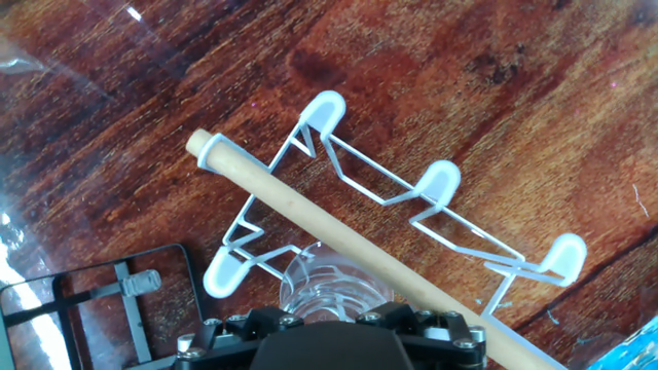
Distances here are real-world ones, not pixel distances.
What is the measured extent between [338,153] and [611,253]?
0.260 m

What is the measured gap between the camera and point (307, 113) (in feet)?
0.866

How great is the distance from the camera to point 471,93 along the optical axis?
0.427 m

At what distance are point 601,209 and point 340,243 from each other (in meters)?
0.312

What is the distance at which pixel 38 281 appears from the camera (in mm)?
431

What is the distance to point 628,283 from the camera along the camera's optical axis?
416 millimetres

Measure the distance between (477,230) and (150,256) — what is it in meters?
0.299

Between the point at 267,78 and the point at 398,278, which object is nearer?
the point at 398,278

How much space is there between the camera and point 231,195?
42.9 centimetres

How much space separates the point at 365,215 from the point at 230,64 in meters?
0.188

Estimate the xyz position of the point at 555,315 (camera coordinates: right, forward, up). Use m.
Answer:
(0.199, 0.417, -0.110)

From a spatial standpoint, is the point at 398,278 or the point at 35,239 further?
the point at 35,239

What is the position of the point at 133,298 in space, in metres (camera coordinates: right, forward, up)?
(-0.182, 0.425, -0.097)

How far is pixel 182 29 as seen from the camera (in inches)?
17.17

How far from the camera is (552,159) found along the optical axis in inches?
16.61

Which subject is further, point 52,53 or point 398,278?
point 52,53

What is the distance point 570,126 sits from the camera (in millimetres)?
423

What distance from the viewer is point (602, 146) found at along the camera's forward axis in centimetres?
42.1

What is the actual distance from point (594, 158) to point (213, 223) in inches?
13.84

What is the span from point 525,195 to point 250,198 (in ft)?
0.821

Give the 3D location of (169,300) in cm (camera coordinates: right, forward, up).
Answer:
(-15.0, 42.7, -10.0)
